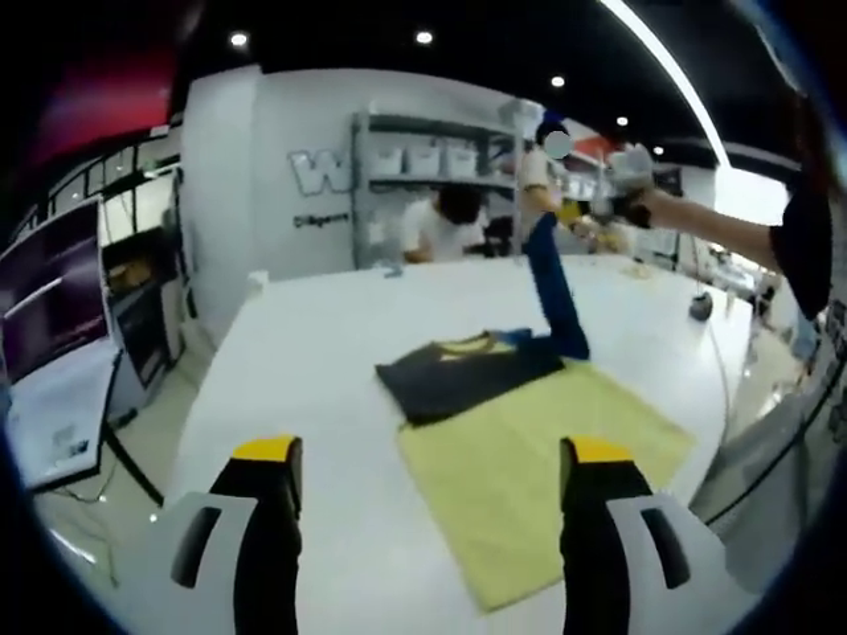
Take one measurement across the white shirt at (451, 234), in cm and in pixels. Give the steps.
Physical size ≈ 49.0 cm
Edge pixels: (402, 223), (484, 242)
Apparent size = √((484 - 402)² + (242 - 223)²) = 84 px
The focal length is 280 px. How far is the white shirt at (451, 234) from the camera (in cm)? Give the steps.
Depth = focal length · physical size / apparent size = 280 · 49.0 / 84 = 163.3 cm
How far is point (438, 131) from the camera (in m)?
2.384
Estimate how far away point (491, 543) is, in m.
0.190
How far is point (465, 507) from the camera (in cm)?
23.0
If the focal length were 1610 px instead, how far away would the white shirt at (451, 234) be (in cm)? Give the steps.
Depth = focal length · physical size / apparent size = 1610 · 49.0 / 84 = 939.2 cm
